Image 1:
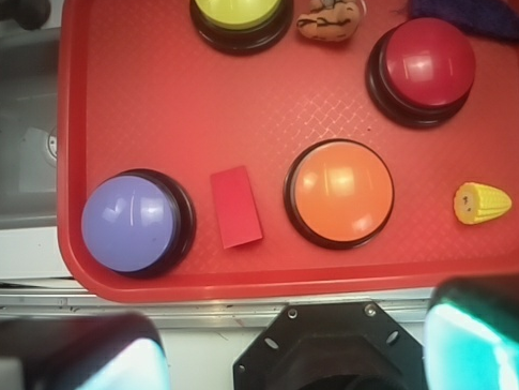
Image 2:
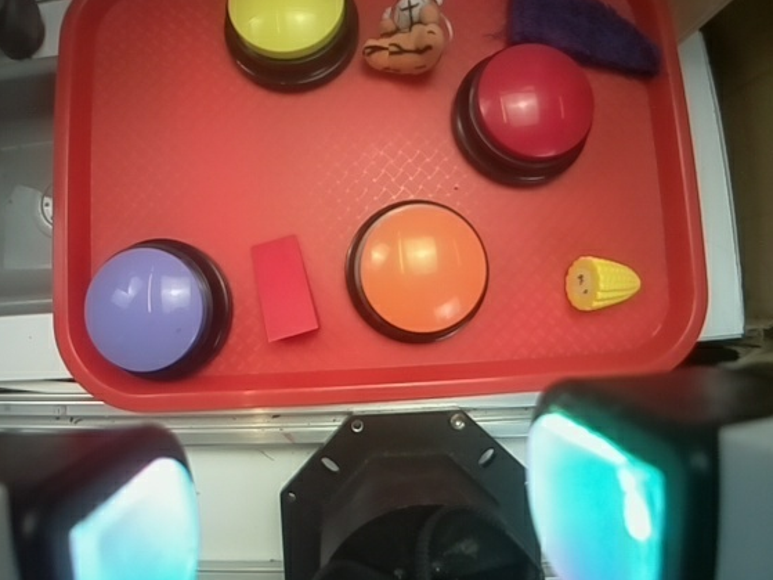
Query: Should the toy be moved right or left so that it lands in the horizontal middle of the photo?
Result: Left.
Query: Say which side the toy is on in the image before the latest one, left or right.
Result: Right.
